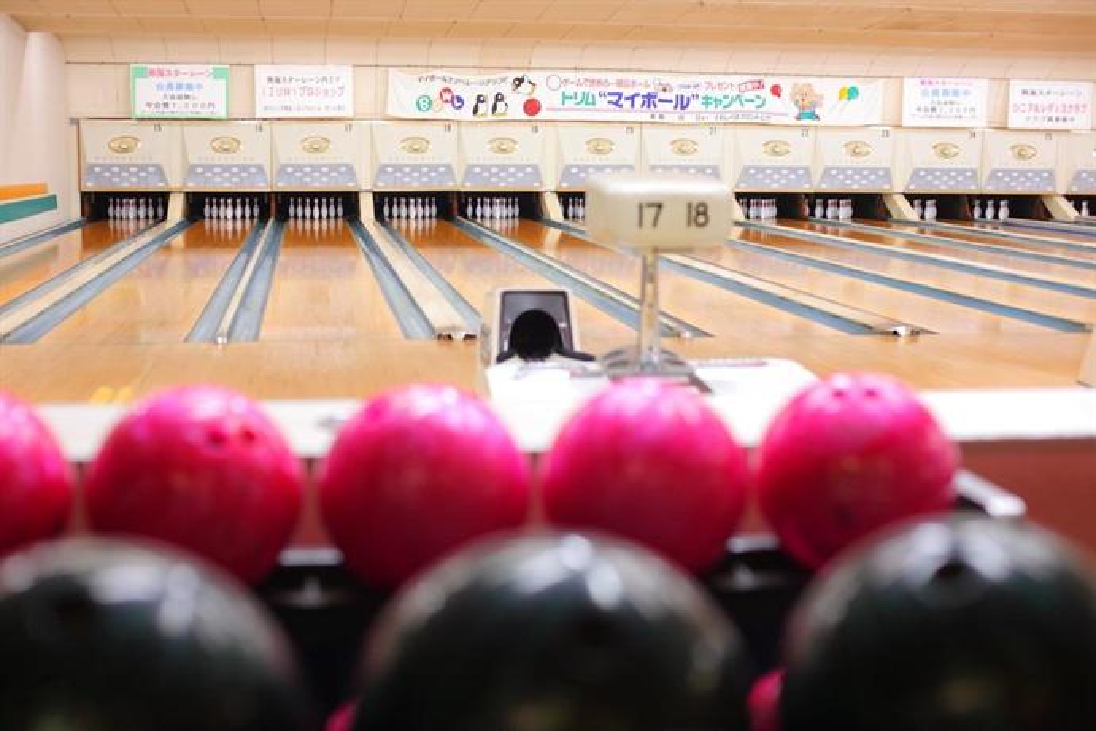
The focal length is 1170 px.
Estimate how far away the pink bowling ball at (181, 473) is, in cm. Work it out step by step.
Edge pixels: (100, 444), (300, 514)
True span ≈ 16.6 cm
Apparent span = sqrt((300 - 100)^2 + (514 - 444)^2) = 212 px
Distance from the camera = focal length * true span / apparent span = 1170 * 16.6 / 212 = 91.6 cm
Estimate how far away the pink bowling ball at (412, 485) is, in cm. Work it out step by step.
Edge pixels: (323, 525), (511, 433)
True span ≈ 16.9 cm
Apparent span = sqrt((511 - 323)^2 + (525 - 433)^2) = 209 px
Distance from the camera = focal length * true span / apparent span = 1170 * 16.9 / 209 = 94.6 cm
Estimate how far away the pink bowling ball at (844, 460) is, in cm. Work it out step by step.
Edge pixels: (759, 507), (941, 422)
True span ≈ 17.3 cm
Apparent span = sqrt((941 - 759)^2 + (507 - 422)^2) = 201 px
Distance from the camera = focal length * true span / apparent span = 1170 * 17.3 / 201 = 100.7 cm
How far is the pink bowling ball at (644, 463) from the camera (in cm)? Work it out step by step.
Edge pixels: (551, 441), (745, 507)
True span ≈ 16.8 cm
Apparent span = sqrt((745 - 551)^2 + (507 - 441)^2) = 205 px
Distance from the camera = focal length * true span / apparent span = 1170 * 16.8 / 205 = 95.9 cm
